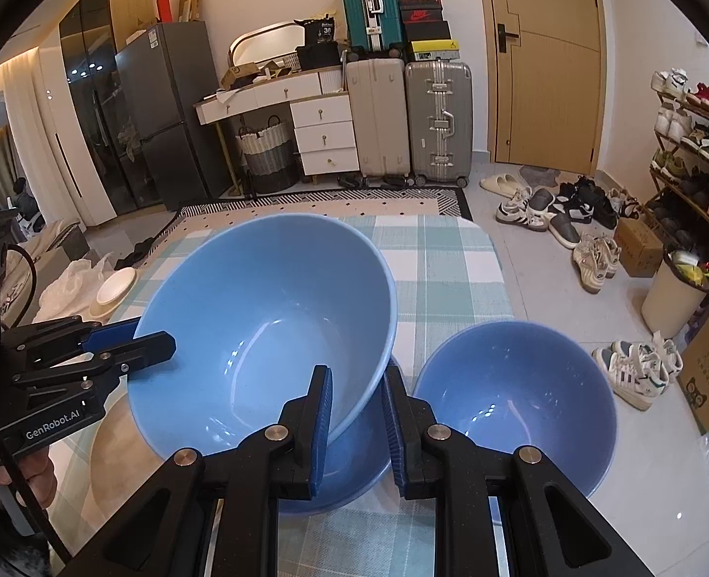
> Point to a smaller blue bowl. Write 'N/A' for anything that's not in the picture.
(517, 404)
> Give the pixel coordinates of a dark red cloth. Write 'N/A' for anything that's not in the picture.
N/A
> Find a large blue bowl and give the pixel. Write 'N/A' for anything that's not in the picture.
(261, 335)
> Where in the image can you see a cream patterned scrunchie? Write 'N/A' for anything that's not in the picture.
N/A
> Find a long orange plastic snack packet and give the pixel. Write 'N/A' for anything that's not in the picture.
N/A
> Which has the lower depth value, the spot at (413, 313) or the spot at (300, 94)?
The spot at (413, 313)
